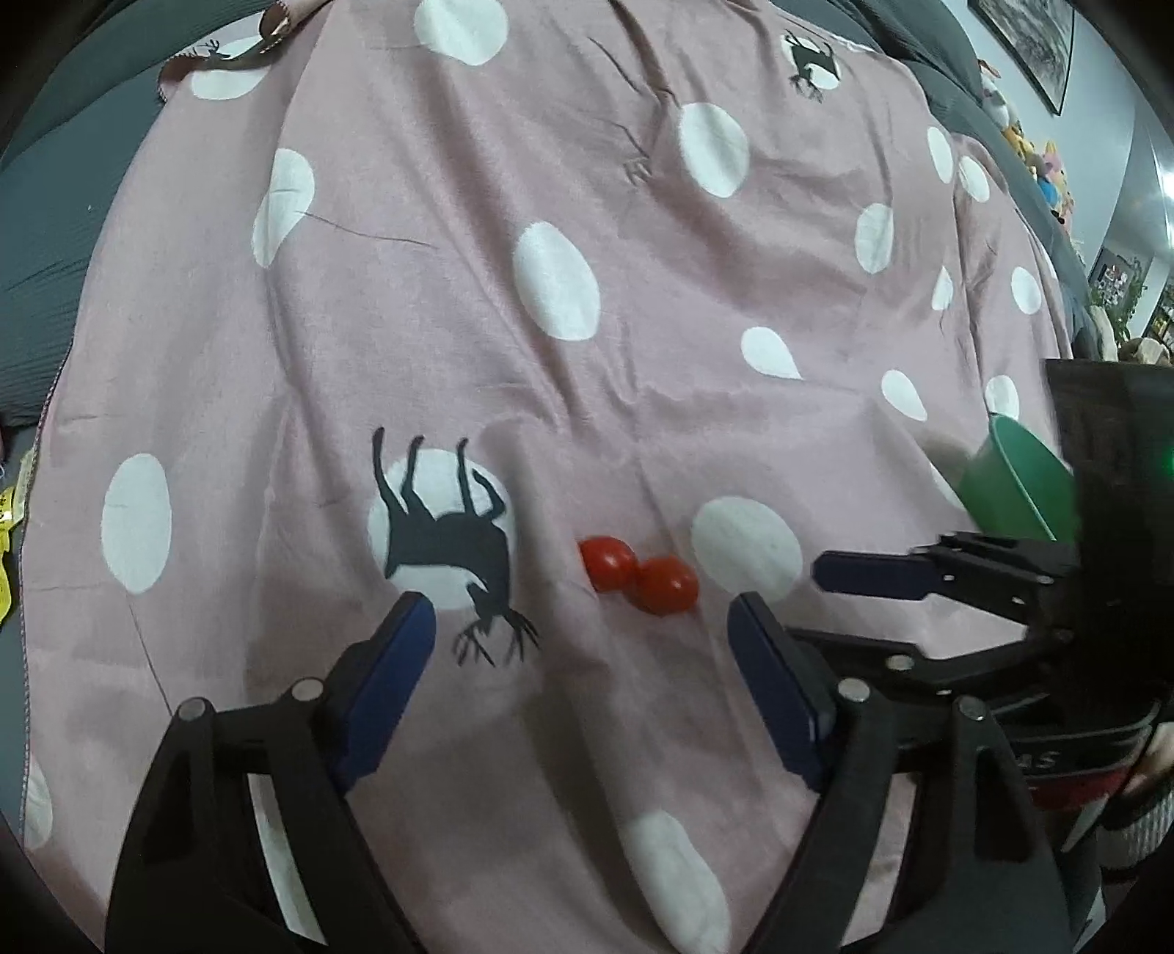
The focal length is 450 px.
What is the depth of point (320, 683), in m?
0.072
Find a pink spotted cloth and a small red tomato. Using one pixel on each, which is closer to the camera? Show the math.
Pink spotted cloth: at (715, 306), depth ≈ 32.0 cm
Small red tomato: at (609, 561), depth ≈ 19.4 cm
Compare the depths: 19.4 < 32.0
Answer: small red tomato
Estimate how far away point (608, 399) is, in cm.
25.6
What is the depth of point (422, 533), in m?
0.180
